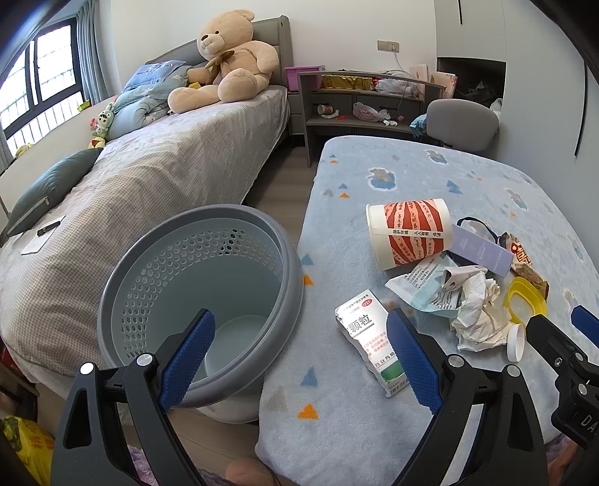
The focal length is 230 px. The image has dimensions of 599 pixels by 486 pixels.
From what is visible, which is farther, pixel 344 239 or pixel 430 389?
pixel 344 239

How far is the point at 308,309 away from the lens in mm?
221

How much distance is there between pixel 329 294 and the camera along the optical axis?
9.07 inches

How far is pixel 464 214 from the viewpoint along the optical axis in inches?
11.98

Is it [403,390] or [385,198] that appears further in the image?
[385,198]

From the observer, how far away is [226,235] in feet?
1.088

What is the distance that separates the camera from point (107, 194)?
14.19 inches

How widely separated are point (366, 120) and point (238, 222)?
1221 millimetres

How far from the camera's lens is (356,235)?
0.286 m

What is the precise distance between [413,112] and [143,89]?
1882mm

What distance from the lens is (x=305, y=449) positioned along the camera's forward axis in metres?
0.130

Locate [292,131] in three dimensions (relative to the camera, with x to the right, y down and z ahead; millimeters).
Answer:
(-60, -892, 1492)

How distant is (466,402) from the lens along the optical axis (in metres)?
0.046

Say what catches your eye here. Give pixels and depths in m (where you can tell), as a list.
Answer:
- grey chair (462, 120): 0.632 m
- green-and-white medicine box (369, 337): 0.168 m
- bed (150, 180): 0.460 m
- teddy bear (228, 56)
- grey perforated bin (202, 299): 0.396 m
- yellow bag (26, 445)

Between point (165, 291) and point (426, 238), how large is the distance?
1.229 feet

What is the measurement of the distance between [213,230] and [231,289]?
128 mm

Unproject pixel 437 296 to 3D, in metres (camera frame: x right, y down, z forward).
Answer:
(0.124, 0.037, 0.180)
